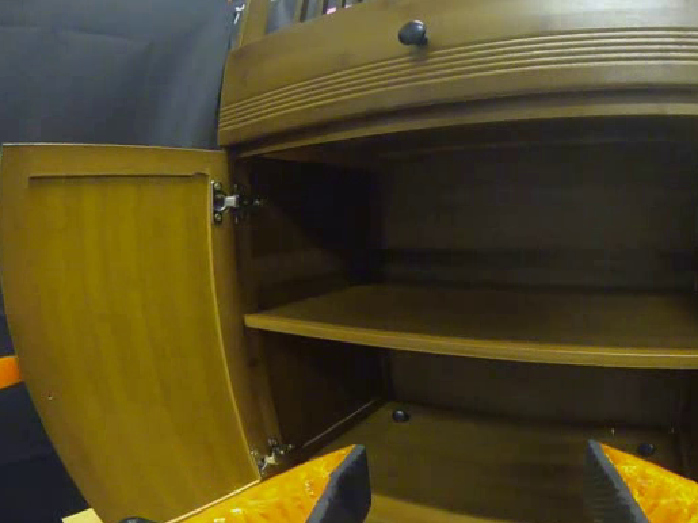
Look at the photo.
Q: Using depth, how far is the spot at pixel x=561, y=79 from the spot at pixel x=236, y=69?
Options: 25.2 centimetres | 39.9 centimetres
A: 39.9 centimetres
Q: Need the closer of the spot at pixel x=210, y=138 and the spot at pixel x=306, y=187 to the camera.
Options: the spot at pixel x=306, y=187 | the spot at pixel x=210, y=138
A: the spot at pixel x=306, y=187
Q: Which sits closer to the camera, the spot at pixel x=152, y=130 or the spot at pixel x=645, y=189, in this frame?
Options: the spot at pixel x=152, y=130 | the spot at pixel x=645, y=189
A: the spot at pixel x=645, y=189
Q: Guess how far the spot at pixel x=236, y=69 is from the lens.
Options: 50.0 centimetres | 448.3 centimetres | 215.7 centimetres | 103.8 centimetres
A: 50.0 centimetres
